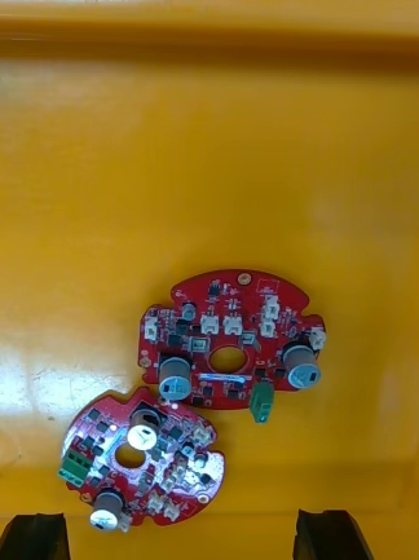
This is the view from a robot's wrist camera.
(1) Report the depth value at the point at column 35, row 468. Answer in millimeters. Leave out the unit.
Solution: 287
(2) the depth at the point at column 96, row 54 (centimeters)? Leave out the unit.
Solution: 20
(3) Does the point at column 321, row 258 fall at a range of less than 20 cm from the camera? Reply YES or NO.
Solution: NO
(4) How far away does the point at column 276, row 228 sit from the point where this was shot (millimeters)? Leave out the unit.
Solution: 239
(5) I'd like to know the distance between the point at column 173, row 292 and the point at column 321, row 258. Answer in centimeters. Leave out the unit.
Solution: 7
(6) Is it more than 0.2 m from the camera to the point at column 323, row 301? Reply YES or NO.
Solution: YES
